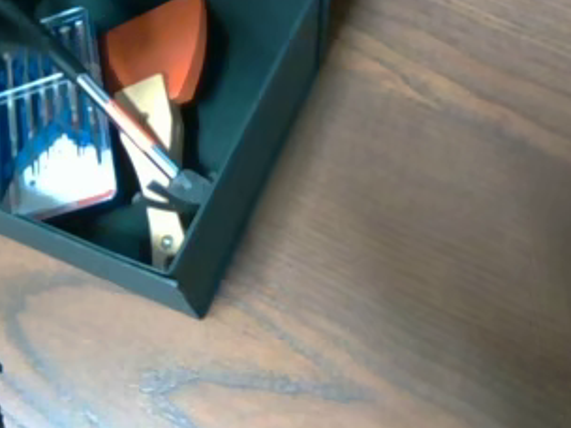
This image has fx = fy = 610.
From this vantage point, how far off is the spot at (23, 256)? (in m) Somewhere near 0.345 metres.
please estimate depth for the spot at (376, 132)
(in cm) 37.7 centimetres, roughly.
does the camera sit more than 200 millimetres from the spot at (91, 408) Yes.
